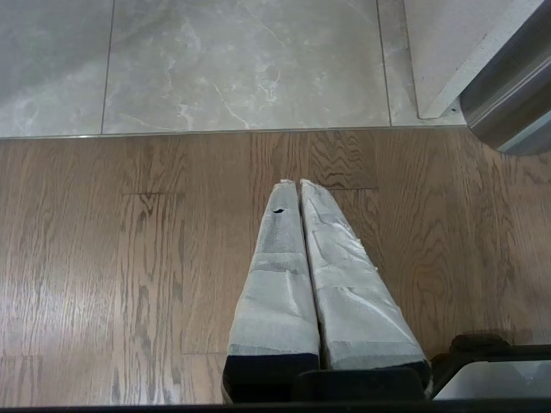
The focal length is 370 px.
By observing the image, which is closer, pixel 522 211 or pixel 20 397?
pixel 20 397

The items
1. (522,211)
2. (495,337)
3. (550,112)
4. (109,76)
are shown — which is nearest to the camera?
(550,112)

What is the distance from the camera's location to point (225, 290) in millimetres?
705

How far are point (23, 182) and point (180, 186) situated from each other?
0.33 meters

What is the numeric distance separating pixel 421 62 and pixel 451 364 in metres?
0.58

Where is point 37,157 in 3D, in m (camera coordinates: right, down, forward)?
(-0.499, -0.103, 0.763)

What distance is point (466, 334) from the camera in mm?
696

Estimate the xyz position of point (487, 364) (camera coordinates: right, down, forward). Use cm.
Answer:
(25.3, 19.0, 44.8)

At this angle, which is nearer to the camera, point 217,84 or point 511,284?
point 511,284

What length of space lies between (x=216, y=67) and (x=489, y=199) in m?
0.64

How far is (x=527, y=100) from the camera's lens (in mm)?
648

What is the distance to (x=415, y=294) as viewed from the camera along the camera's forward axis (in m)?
0.71

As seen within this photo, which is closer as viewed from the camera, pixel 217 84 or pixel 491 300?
pixel 491 300

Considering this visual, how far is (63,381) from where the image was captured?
25.89 inches

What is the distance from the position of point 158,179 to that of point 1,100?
403 mm

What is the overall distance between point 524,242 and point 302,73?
0.57 meters

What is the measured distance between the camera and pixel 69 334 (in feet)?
2.23

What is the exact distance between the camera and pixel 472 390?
0.44m

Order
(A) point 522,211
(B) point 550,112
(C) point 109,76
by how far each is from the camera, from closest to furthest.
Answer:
(B) point 550,112 → (A) point 522,211 → (C) point 109,76

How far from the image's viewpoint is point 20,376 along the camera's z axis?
660 millimetres

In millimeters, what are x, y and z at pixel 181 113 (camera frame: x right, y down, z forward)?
(-202, -199, 796)

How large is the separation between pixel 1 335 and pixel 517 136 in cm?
104.5

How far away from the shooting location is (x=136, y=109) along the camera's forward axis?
79.7 centimetres
